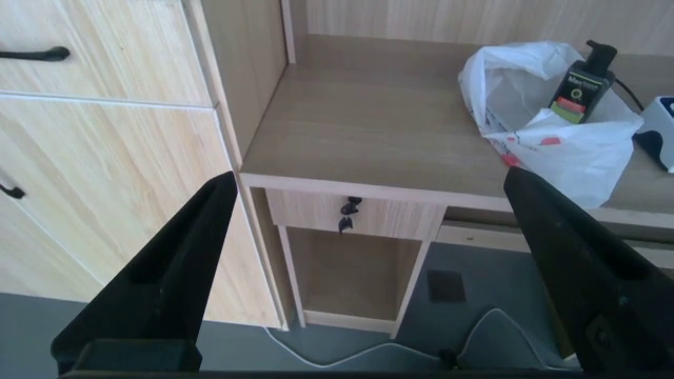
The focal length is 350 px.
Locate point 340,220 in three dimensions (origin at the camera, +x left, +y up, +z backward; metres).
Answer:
(-0.006, -0.037, -0.590)

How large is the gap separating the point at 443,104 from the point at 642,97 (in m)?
0.401

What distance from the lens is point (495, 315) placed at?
3.591 ft

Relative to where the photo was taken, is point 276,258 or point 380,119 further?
point 276,258

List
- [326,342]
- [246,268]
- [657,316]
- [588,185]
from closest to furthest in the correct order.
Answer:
1. [657,316]
2. [588,185]
3. [246,268]
4. [326,342]

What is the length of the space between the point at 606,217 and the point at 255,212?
0.542 metres

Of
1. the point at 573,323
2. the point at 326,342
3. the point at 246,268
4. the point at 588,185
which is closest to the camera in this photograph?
the point at 573,323

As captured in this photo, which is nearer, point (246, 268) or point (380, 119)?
point (380, 119)

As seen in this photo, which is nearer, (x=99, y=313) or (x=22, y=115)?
(x=99, y=313)

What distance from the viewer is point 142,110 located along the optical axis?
1.476 ft

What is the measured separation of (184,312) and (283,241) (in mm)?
624

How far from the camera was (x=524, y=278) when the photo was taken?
116.7 cm

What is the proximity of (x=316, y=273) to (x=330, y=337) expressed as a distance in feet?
0.655

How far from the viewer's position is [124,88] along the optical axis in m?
0.428

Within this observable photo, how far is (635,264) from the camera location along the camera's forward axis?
8.2 centimetres

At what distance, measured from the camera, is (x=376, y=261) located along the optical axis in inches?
42.43

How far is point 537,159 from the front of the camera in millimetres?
493

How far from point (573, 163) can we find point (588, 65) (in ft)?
0.627

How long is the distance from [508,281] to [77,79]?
4.054 feet

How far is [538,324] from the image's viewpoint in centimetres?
107.8

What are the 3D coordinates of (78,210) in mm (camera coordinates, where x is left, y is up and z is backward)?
(484, -19, -642)

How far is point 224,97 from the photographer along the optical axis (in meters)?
0.445

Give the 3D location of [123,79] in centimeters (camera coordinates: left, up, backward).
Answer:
(26.1, 14.7, -41.8)
